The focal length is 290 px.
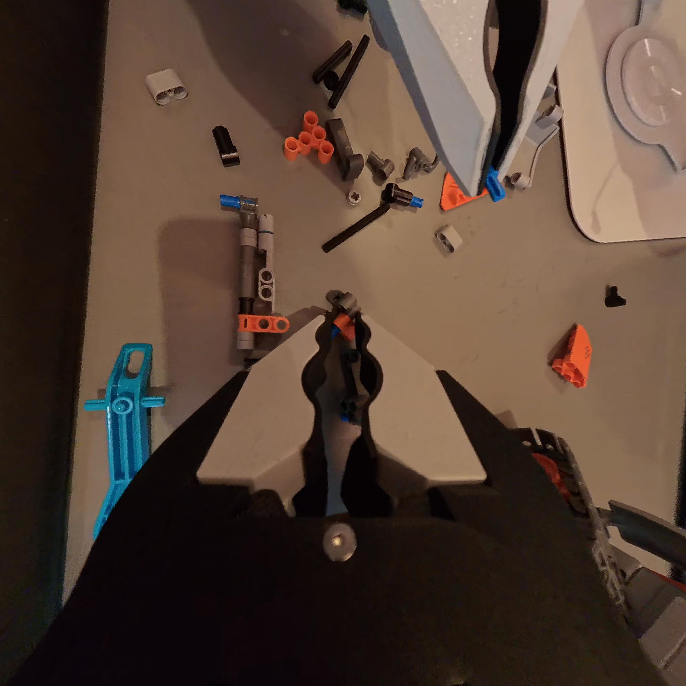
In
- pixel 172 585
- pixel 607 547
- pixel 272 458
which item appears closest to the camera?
pixel 172 585

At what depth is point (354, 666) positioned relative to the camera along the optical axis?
3.8 cm

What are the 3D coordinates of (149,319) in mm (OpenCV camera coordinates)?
(-91, -11, 135)

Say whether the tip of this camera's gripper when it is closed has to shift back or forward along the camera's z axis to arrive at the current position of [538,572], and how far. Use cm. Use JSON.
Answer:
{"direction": "back", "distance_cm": 10.3}

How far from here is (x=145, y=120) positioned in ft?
0.442

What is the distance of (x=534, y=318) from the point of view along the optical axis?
0.198 metres

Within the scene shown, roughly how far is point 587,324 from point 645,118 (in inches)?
6.26

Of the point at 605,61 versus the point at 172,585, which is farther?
the point at 605,61

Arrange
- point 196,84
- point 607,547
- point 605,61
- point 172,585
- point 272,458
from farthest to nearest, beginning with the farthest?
point 605,61, point 196,84, point 607,547, point 272,458, point 172,585

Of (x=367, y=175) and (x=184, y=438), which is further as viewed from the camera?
(x=367, y=175)

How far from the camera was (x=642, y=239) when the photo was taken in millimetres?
223

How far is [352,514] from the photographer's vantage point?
16.1cm

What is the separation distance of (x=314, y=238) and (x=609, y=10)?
0.290 meters

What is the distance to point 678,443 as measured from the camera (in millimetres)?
239

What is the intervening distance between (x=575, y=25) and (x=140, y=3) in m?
0.277

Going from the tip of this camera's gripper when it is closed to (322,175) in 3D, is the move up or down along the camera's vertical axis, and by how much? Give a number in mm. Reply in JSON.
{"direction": "up", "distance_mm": 77}

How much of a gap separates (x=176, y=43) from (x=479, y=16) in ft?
0.489

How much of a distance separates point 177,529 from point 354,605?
0.116 feet

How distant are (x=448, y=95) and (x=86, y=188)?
0.146 metres

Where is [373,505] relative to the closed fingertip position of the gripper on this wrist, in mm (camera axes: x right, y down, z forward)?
(16, 106, 9)

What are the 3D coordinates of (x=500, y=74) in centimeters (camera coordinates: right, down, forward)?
(4.6, -7.9, 8.4)

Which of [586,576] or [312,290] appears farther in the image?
[312,290]

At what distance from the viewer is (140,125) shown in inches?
5.28

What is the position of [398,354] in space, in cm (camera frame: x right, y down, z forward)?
(2.0, 0.4, 10.2)

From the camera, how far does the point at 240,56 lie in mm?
147

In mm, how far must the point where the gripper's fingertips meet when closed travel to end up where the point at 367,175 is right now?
84

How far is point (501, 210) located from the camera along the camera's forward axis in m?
0.191
